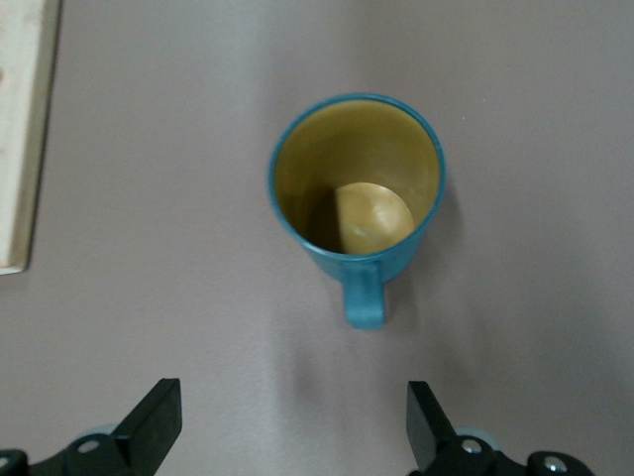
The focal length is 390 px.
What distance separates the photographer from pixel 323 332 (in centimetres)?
24.5

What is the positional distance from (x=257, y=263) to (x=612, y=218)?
23.1cm

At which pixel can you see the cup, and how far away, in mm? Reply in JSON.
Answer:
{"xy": [358, 207], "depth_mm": 262}

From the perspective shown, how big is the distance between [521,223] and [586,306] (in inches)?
2.43

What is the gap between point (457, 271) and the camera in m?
0.244

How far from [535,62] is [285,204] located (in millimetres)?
221

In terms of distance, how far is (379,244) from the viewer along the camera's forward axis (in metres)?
0.253

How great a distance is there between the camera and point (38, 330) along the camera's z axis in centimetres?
27.2

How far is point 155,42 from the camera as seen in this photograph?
1.099 ft

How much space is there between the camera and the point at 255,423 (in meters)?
0.235

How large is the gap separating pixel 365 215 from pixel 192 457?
18.7 centimetres

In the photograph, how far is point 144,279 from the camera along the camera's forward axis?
0.272 meters

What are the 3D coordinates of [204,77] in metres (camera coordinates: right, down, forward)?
(-0.096, -0.136, 0.316)

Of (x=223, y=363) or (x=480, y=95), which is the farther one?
(x=480, y=95)

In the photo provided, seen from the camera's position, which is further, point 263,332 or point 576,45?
point 576,45

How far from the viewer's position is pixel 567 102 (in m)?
0.267

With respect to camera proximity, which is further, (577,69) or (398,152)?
(577,69)

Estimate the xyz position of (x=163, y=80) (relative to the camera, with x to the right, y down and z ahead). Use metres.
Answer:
(-0.131, -0.136, 0.321)
